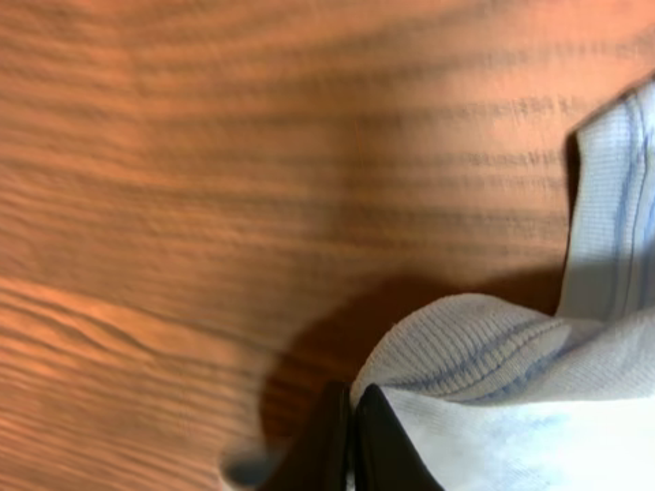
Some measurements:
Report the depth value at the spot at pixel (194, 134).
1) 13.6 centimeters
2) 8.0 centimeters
1
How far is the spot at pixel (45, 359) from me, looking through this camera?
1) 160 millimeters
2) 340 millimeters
1
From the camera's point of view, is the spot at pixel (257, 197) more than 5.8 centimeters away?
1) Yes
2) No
1
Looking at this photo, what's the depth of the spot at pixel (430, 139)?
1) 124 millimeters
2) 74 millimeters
1
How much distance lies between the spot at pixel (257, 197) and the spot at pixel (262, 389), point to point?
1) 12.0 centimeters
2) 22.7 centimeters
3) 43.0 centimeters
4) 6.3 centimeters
4
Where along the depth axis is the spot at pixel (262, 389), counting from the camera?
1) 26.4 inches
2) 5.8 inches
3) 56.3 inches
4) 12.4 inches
2
